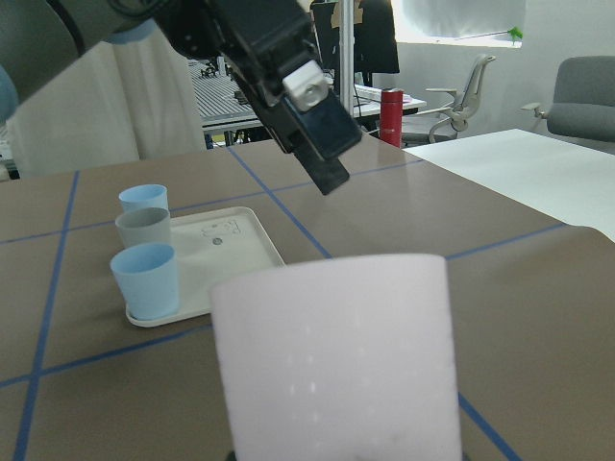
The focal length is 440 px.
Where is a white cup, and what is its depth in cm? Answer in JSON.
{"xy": [336, 355], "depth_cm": 11.4}
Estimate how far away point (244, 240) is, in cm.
75.3
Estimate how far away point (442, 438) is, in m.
0.121
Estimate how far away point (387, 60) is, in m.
2.067
